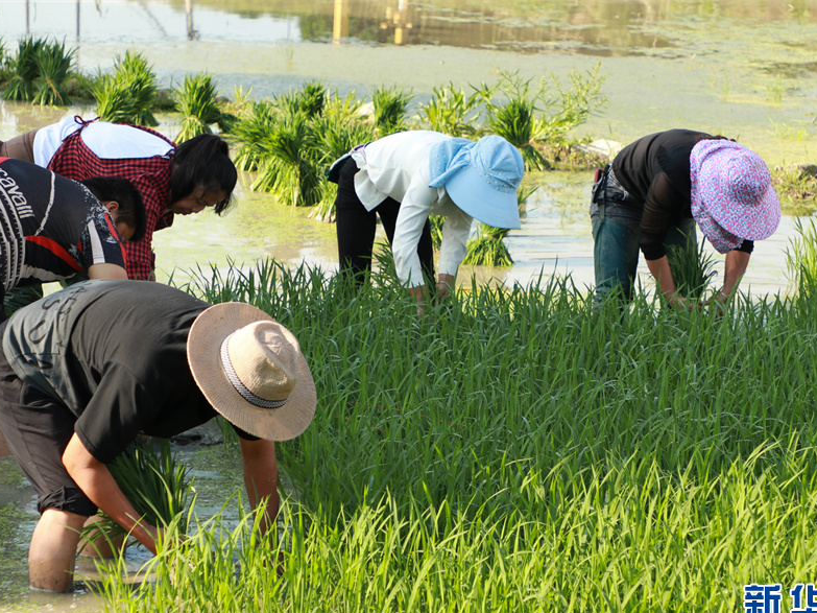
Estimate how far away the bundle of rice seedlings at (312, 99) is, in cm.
1742.2
